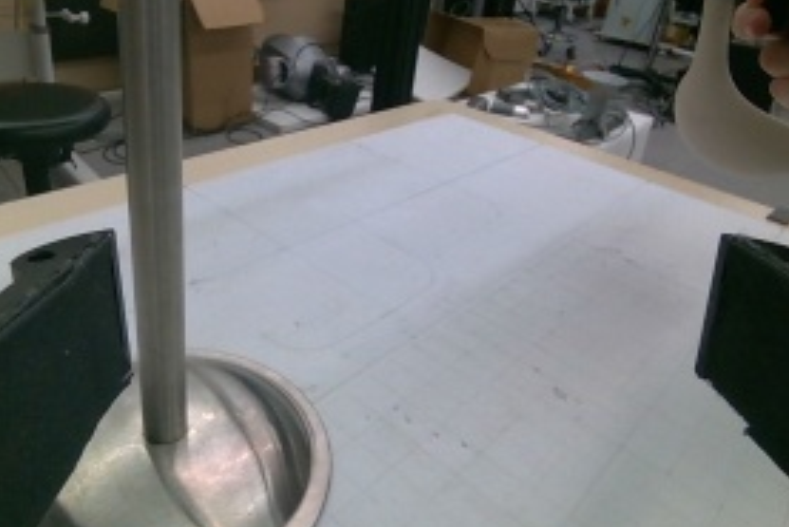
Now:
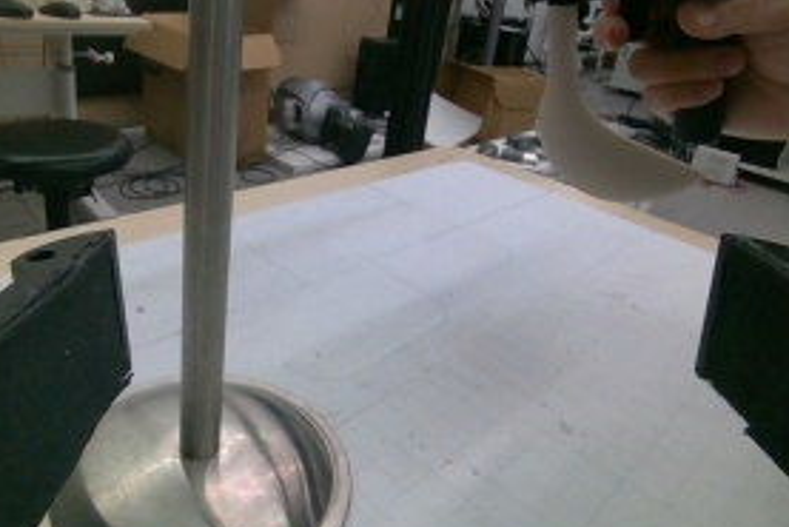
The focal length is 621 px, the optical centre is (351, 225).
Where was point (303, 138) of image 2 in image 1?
[290, 96]
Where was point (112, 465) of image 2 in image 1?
hidden
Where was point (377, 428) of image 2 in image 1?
[360, 401]
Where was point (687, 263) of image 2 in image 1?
[684, 214]
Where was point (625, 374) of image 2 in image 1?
[621, 334]
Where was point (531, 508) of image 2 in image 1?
[524, 481]
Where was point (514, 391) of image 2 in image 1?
[505, 356]
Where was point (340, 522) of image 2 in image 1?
[319, 505]
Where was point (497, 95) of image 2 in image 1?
[486, 47]
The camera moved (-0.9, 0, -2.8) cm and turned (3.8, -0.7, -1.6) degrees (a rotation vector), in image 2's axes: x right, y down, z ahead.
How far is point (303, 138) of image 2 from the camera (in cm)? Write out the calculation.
Same point in image 1: (290, 96)
Lens distortion: small
Without the rotation = (290, 96) rotated by (-3.8, 0.7, 1.6) degrees = (301, 137)
Shift in x = 301 - 303 = -2 px, too small to triangulate
Depth by eye ~ 299.1 cm
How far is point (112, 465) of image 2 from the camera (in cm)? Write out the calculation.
Same point in image 1: hidden, so can't triangulate
Depth by eye ~ 28.9 cm
